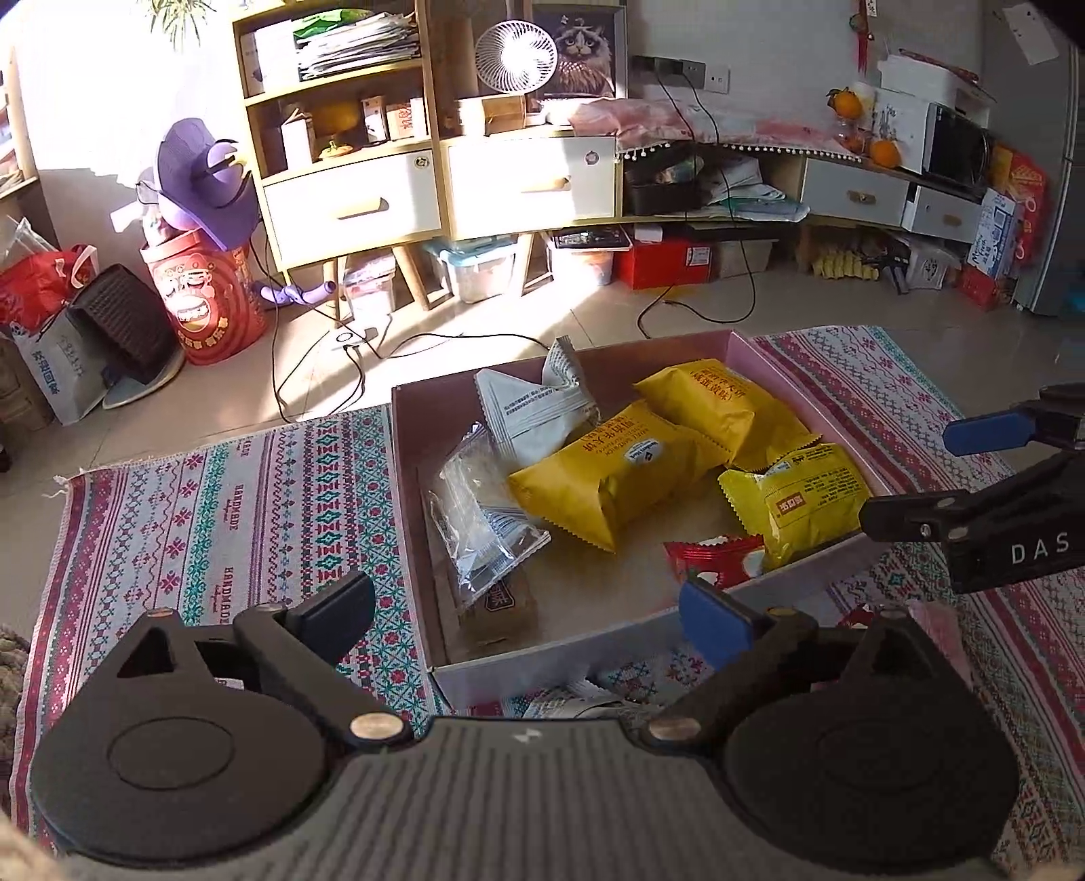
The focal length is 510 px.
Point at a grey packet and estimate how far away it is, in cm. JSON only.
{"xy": [536, 407], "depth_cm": 28.3}
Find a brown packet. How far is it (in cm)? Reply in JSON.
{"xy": [495, 608], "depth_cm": 22.0}
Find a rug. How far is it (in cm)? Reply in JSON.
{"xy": [224, 514], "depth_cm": 29.5}
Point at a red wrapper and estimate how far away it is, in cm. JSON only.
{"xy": [712, 555], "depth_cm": 20.2}
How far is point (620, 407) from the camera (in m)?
0.356
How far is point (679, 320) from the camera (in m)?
1.080
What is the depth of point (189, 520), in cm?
29.3
